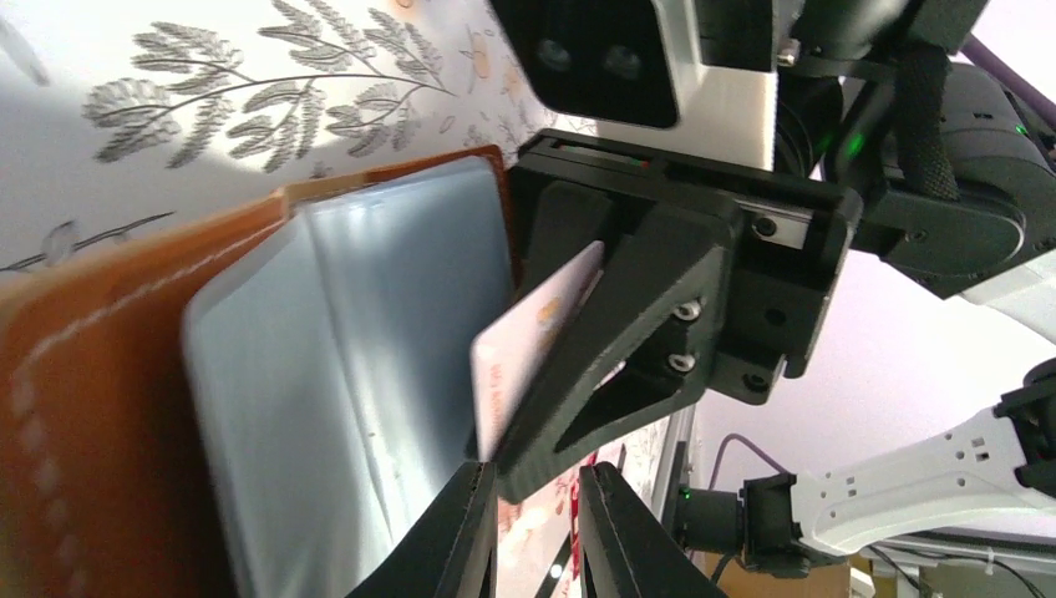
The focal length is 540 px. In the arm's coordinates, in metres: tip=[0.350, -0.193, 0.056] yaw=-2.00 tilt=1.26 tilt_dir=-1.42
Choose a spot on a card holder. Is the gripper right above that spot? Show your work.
Card holder: at (112, 424)
Spot straight below the gripper: (329, 473)
Offset right in the image ≈ -0.042 m
Offset up in the image ≈ 0.015 m
Image right, in the arm's axes = (cos(yaw), sin(yaw)) = (cos(-2.00), sin(-2.00)) = (-0.416, -0.909)
Image up, in the arm's axes = (-sin(yaw), cos(yaw)) = (0.909, -0.416)
Move = offset right × image right + offset up × image up = -0.042 × (-0.416, -0.909) + 0.015 × (0.909, -0.416) = (0.031, 0.032) m
Target = tip + move = (0.350, -0.193) + (0.031, 0.032) = (0.381, -0.161) m
Distance to move = √(0.031² + 0.032²) = 0.045 m
Lined up (within 0.02 m)? 0.045 ≥ 0.02, so no
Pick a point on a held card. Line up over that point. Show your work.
Held card: at (529, 330)
Spot straight below the gripper: (329, 473)
Offset right in the image ≈ 0.018 m
Offset up in the image ≈ 0.030 m
Image right, in the arm's axes = (cos(yaw), sin(yaw)) = (cos(-2.00), sin(-2.00)) = (-0.416, -0.909)
Image up, in the arm's axes = (-sin(yaw), cos(yaw)) = (0.909, -0.416)
Move = offset right × image right + offset up × image up = 0.018 × (-0.416, -0.909) + 0.030 × (0.909, -0.416) = (0.020, -0.029) m
Target = tip + move = (0.350, -0.193) + (0.020, -0.029) = (0.370, -0.222) m
Distance to move = √(0.020² + (-0.029)²) = 0.035 m
Lined up already (within 0.02 m)? 0.035 ≥ 0.02, so no
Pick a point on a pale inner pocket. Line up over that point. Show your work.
Pale inner pocket: at (336, 349)
Spot straight below the gripper: (329, 473)
Offset right in the image ≈ 0.000 m
Offset up in the image ≈ 0.026 m
Image right, in the arm's axes = (cos(yaw), sin(yaw)) = (cos(-2.00), sin(-2.00)) = (-0.416, -0.909)
Image up, in the arm's axes = (-sin(yaw), cos(yaw)) = (0.909, -0.416)
Move = offset right × image right + offset up × image up = 0.000 × (-0.416, -0.909) + 0.026 × (0.909, -0.416) = (0.024, -0.011) m
Target = tip + move = (0.350, -0.193) + (0.024, -0.011) = (0.374, -0.204) m
Distance to move = √(0.024² + (-0.011)²) = 0.026 m
Lined up already (within 0.02 m)? 0.026 ≥ 0.02, so no
